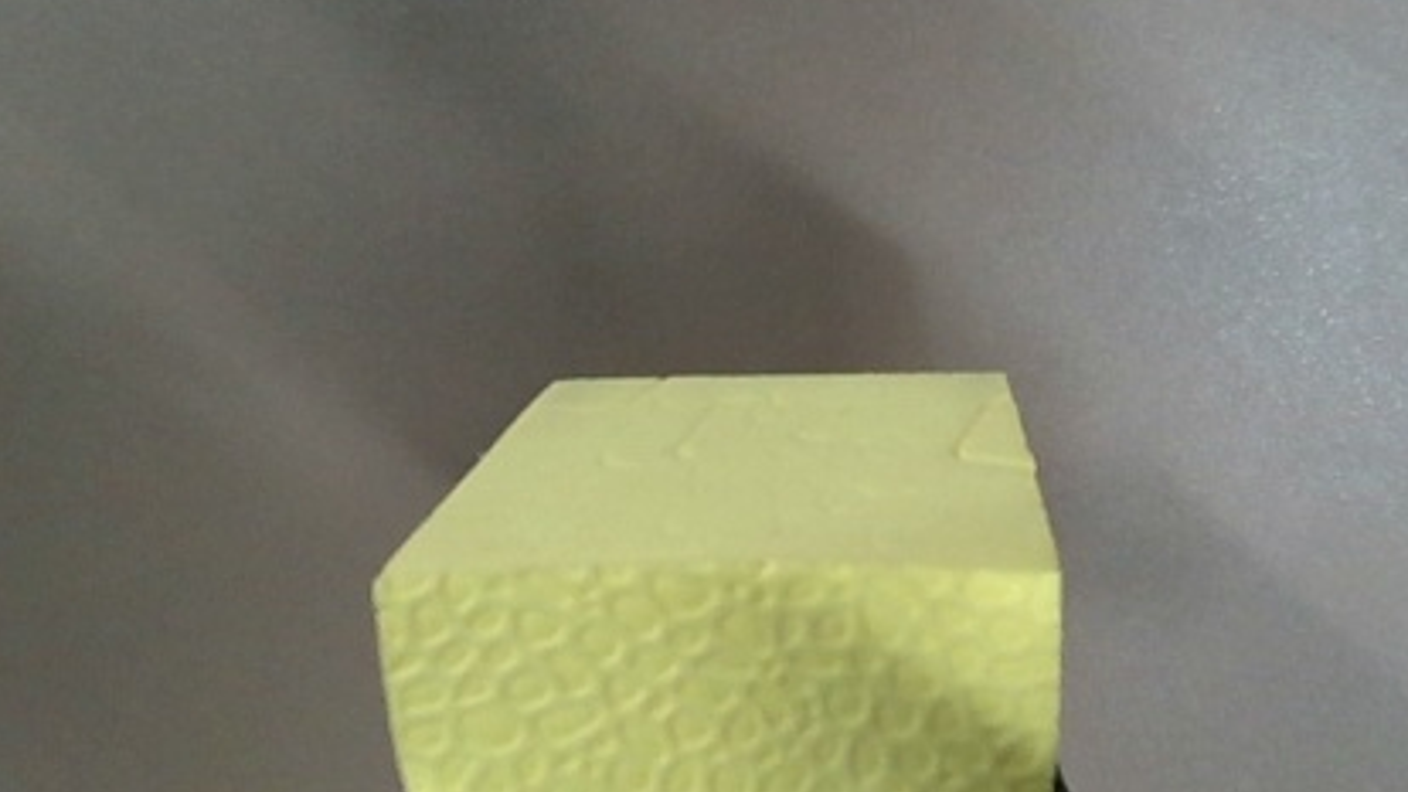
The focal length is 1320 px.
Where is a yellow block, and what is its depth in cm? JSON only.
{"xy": [726, 630], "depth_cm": 11.1}
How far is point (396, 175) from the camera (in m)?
0.233
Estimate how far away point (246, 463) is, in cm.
24.5
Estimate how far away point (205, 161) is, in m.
0.236
